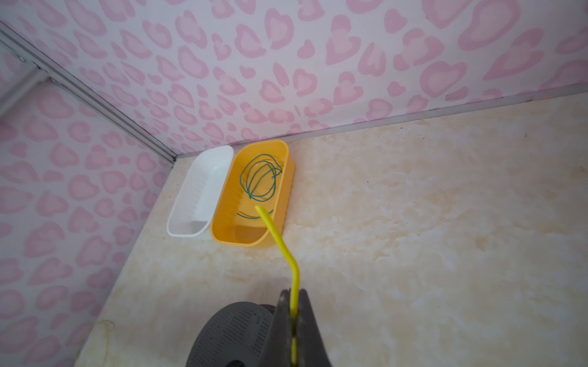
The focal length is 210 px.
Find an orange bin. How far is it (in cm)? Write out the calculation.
Location: (233, 230)
Edge pixels: (242, 246), (265, 141)
Size in the image = √((265 − 242)² + (246 − 141)²) = 107 px
Actual size ≈ 24.5 cm
Depth = focal length × actual size ÷ size in the image = 210 × 24.5 ÷ 107 = 48.1 cm
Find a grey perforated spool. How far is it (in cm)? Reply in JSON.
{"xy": [231, 338], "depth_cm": 32.2}
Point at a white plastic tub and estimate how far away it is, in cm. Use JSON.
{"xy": [197, 200], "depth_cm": 60.6}
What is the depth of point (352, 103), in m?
0.482
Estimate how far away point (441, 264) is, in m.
0.309
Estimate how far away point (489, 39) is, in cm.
33.3
